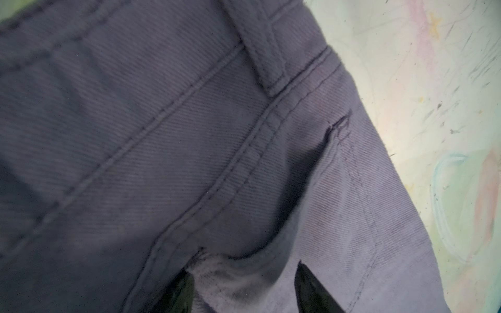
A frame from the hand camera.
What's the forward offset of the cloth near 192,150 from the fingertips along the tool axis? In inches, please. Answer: 0.4
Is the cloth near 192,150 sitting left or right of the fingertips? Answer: left
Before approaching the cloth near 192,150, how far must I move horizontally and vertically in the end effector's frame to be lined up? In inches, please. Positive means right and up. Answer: (-1.0, 2.3)
